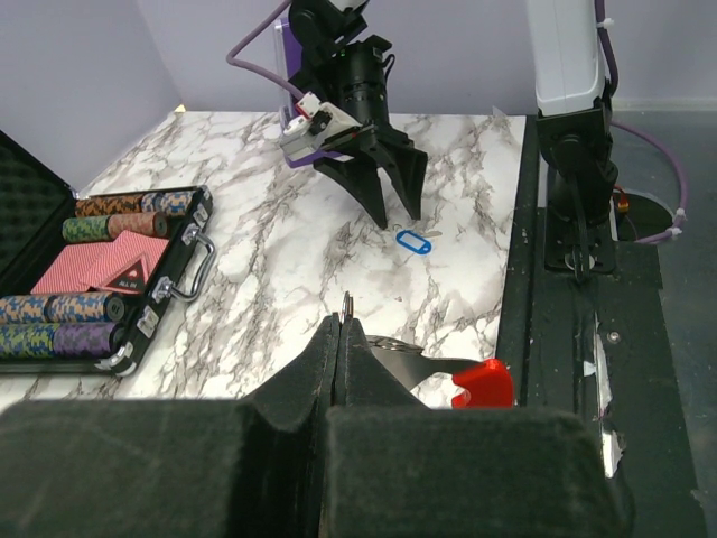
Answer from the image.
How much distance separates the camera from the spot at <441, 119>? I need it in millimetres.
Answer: About 742 millimetres.
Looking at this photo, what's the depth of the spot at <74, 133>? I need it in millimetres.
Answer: About 740 millimetres.
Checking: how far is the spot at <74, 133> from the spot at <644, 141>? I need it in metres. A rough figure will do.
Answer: About 0.90 metres.
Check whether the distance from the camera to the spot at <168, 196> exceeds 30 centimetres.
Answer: Yes.
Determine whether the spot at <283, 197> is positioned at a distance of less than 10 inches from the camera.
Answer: No.
